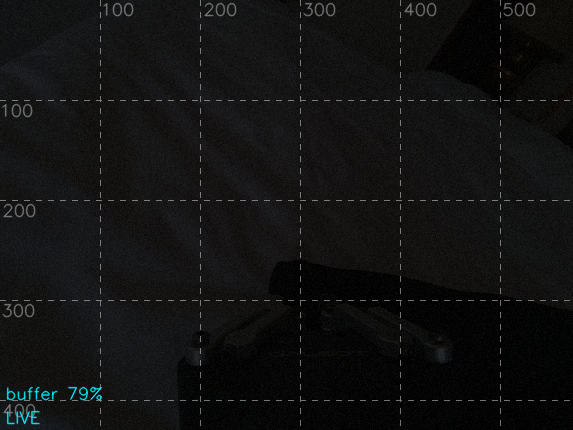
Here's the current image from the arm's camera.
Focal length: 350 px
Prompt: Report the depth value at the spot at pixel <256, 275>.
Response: 8.9 inches

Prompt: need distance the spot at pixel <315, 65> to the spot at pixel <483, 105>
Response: 38.7 inches

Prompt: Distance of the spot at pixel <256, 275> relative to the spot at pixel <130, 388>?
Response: 3.8 inches

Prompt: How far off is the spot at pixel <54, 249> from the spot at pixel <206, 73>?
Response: 13.6 inches

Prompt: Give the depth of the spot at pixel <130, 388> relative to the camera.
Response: 5.9 inches

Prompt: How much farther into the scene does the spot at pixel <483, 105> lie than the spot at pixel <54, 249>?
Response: 48.4 inches

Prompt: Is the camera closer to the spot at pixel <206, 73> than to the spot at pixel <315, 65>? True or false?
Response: True

